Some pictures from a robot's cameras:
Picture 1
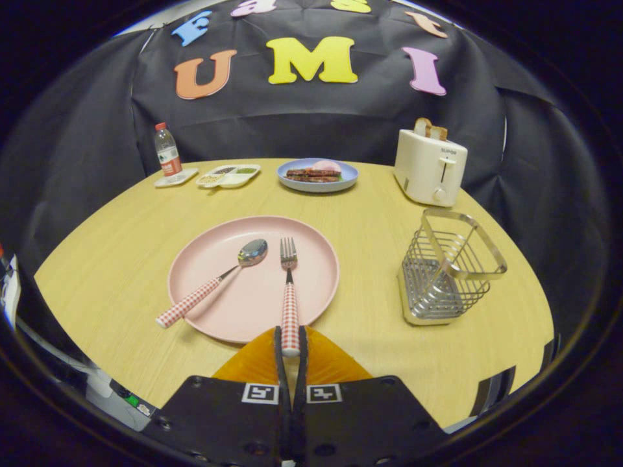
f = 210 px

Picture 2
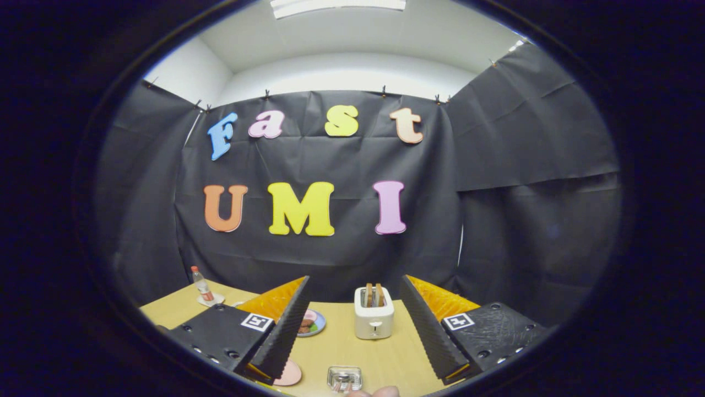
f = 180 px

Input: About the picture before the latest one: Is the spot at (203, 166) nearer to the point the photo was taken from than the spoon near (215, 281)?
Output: no
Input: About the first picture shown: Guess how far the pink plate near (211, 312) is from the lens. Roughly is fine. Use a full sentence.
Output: The image puts the pink plate near (211, 312) at a depth of 7 inches.
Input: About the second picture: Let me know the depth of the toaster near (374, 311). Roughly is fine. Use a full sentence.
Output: As far as I can tell, the toaster near (374, 311) is 17 inches from the camera.
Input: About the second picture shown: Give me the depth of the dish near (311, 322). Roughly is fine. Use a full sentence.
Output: Looking through the camera, the dish near (311, 322) is about 20 inches away.
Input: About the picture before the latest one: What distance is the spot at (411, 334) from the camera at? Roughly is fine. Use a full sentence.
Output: Along the camera's viewing axis, the spot at (411, 334) is 6 inches out.
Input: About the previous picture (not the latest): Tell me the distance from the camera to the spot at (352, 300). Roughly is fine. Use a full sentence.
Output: The spot at (352, 300) is at a depth of 8 inches.
